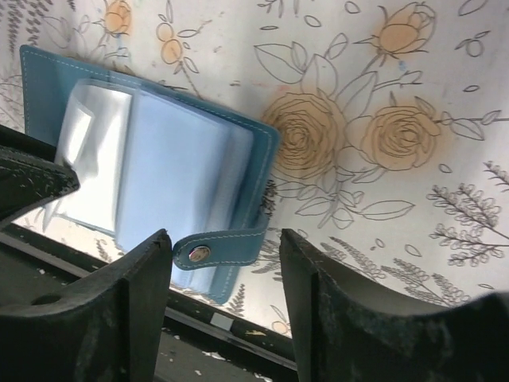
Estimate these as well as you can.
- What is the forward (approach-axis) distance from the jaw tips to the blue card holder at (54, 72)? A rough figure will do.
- Approximately 11 centimeters
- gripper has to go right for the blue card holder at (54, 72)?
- No
